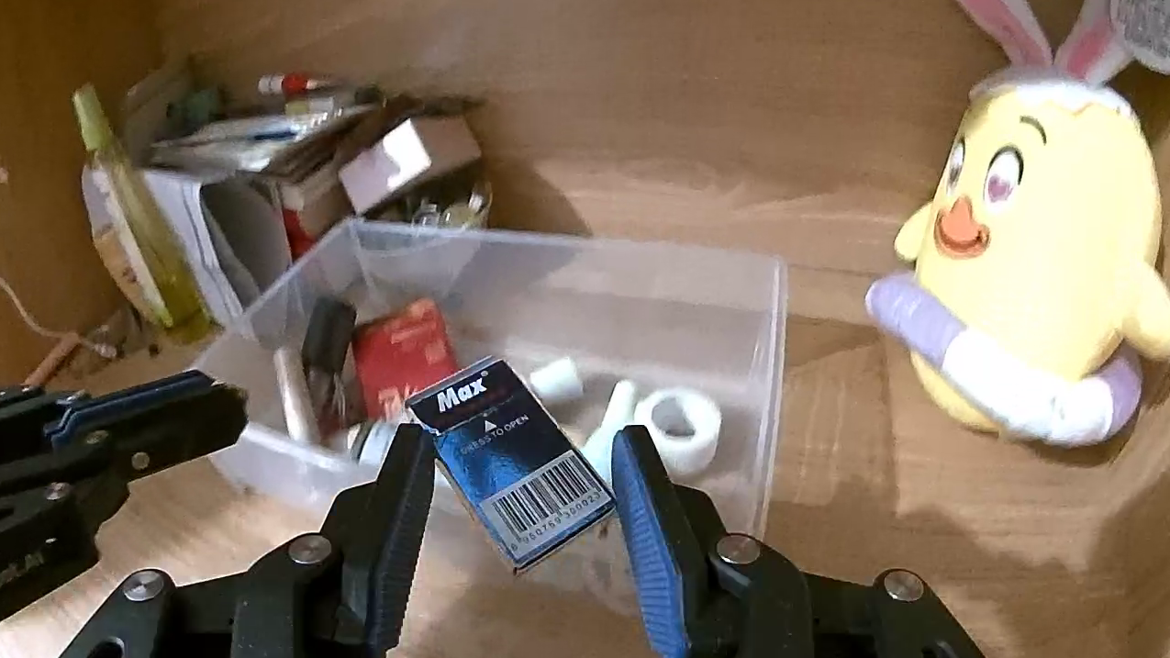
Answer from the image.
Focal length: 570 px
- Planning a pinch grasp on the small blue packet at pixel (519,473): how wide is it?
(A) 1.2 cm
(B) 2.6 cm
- (B)
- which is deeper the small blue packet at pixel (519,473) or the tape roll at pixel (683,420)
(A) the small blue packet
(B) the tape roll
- (B)
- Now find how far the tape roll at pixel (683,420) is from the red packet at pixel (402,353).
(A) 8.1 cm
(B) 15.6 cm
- (B)
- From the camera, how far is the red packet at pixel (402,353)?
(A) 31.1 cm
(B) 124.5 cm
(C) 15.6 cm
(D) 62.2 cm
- (A)
